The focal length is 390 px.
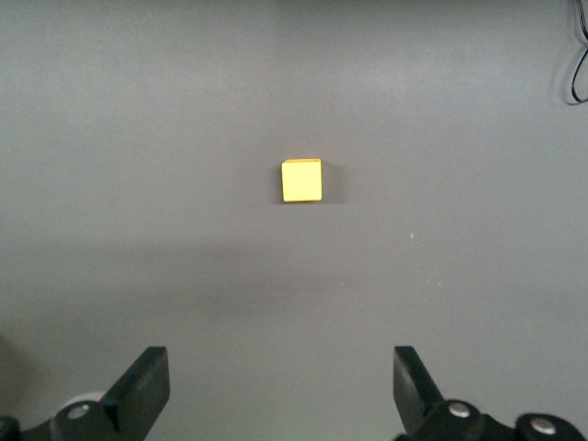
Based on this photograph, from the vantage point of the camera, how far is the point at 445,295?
1.886 feet

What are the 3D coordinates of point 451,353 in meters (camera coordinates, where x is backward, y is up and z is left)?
(-0.595, -0.208, -0.247)

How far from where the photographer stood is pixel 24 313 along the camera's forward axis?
0.627 metres

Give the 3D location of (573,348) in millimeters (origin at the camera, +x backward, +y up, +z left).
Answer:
(-580, -197, -431)

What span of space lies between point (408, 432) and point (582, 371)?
0.633 meters

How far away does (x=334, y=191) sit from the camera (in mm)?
550

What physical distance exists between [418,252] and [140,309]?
441mm

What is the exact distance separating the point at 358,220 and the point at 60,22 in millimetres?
492

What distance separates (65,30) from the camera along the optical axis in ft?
1.723

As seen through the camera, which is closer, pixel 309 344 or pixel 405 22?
pixel 405 22

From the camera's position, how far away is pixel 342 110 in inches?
20.67

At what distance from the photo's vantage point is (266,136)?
53.9 centimetres

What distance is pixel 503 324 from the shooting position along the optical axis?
579 millimetres

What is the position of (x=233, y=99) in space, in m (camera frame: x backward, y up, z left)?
(-0.531, 0.166, 0.083)

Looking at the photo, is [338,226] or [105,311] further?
[105,311]

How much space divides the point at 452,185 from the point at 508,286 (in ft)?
0.588

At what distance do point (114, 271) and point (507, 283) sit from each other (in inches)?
23.57

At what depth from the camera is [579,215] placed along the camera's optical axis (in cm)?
53.6

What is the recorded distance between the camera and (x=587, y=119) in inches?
19.99

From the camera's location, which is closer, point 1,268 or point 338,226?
point 338,226

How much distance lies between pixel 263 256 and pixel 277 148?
0.162 m
